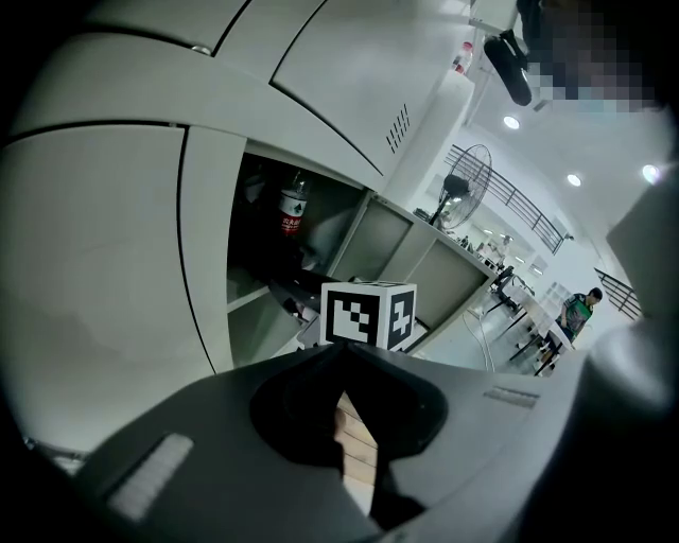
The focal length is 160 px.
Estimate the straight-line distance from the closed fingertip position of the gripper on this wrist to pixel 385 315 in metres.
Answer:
0.035

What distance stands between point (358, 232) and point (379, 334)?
21.4 centimetres

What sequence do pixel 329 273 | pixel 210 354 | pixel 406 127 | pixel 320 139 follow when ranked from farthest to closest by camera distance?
pixel 329 273 → pixel 406 127 → pixel 210 354 → pixel 320 139

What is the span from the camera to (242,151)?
0.063 metres

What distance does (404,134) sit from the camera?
206mm

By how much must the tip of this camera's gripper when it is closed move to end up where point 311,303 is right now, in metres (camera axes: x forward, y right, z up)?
(0.075, -0.044, 0.012)

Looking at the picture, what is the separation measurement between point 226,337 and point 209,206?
0.469ft

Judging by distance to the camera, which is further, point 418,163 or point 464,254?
point 418,163

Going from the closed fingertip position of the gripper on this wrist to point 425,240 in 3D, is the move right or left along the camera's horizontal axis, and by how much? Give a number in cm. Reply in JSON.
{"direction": "right", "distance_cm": 12.5}

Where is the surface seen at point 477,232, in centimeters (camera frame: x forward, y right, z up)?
(389.4, 406.6, 107.4)

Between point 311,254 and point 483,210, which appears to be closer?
point 311,254

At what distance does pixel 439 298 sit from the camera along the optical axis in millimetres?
249

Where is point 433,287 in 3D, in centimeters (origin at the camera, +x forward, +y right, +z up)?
(25.0, 15.5, -3.3)

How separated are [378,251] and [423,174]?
19.0cm

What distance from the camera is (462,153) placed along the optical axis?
3522mm

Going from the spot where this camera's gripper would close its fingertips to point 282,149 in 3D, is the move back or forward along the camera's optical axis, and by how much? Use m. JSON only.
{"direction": "back", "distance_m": 0.028}

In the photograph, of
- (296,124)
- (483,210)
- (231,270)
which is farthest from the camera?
(483,210)

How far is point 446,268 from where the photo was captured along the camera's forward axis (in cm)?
23.1

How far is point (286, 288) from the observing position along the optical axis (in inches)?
8.09

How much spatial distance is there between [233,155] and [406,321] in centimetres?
18.9

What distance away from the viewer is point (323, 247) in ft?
1.308

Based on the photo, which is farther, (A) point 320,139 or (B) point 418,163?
(B) point 418,163

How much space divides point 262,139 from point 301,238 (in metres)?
0.356

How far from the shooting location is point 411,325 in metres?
0.163

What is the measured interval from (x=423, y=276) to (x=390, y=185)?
192 mm

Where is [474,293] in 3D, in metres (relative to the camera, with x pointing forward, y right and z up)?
(0.207, 0.208, -0.039)

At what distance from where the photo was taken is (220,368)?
0.162 metres
